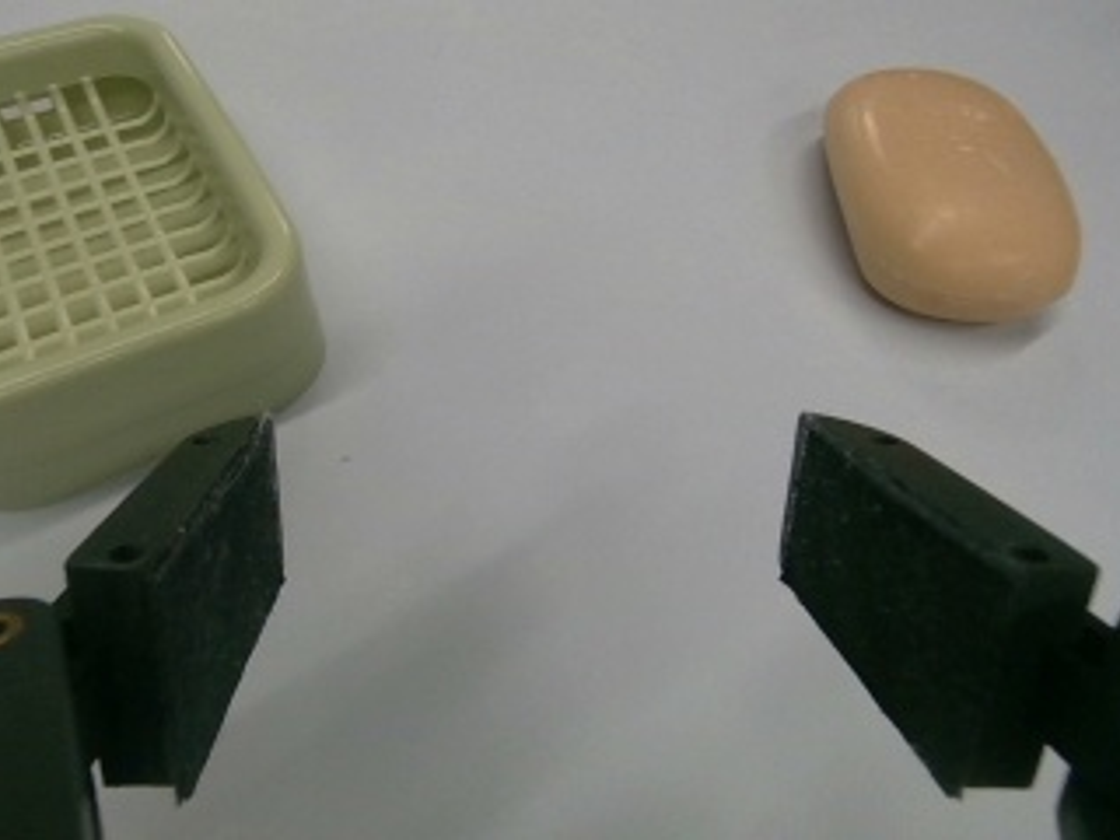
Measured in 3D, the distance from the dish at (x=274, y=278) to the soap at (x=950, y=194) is 16 cm.
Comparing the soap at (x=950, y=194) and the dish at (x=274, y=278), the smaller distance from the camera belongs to the dish.
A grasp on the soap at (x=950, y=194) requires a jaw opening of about 6 cm.
